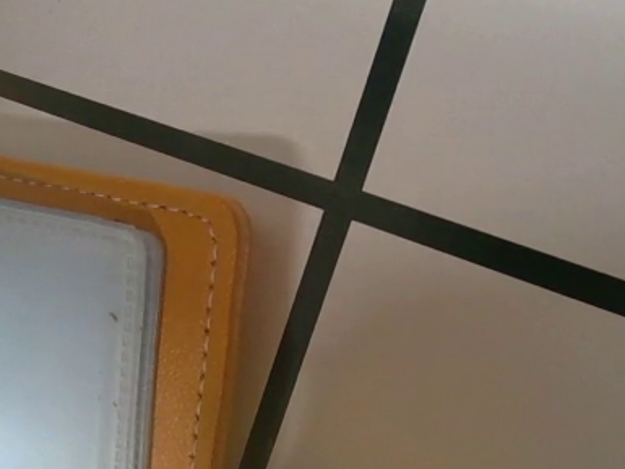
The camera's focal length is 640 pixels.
What depth would a depth sensor at the camera report for pixel column 484, row 310 (meters)? Just the number. -> 0.080
From this vantage point, how far off is pixel column 249, row 279 (meters)? Just the number. -> 0.089
Guess how far pixel column 133, row 262 is from the lens. Answer in meters. Just the number. -> 0.079
How far off is pixel column 484, row 310 from pixel column 133, row 262 (meters)? Just the number. -> 0.044
i need the depth for pixel column 520, row 124
Answer in meters. Just the number. -> 0.078
